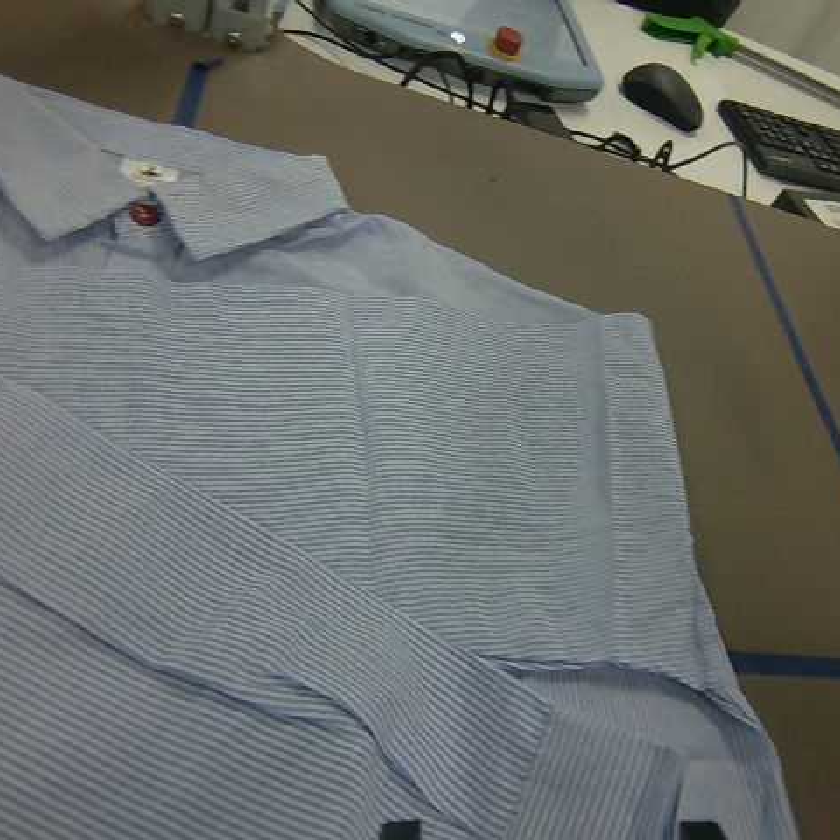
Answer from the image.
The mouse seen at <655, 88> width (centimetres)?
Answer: 5.5 centimetres
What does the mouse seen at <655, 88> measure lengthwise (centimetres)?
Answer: 10.0 centimetres
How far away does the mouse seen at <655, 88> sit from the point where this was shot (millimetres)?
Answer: 935 millimetres
